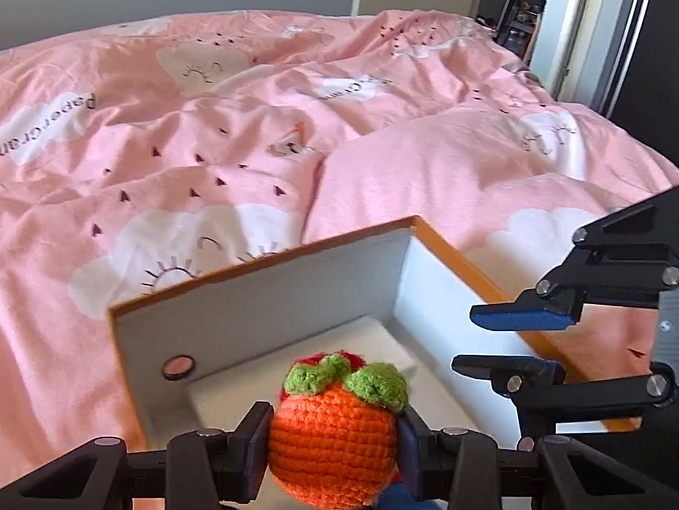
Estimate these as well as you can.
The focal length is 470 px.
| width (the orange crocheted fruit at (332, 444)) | 36 mm |
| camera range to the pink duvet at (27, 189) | 381 mm |
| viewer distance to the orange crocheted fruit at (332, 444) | 117 mm |
